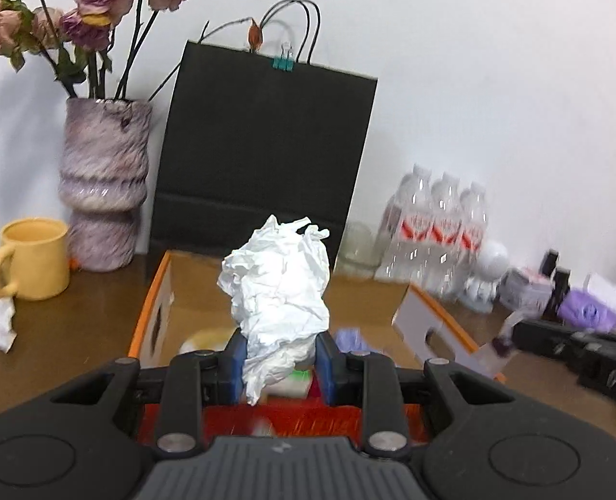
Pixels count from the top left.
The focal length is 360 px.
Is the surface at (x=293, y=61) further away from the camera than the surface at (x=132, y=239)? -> No.
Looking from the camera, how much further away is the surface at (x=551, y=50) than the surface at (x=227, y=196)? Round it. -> Approx. 4 inches.
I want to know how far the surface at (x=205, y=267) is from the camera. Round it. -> Approx. 17 inches.
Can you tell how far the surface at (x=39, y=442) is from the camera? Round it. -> Approx. 2 inches.
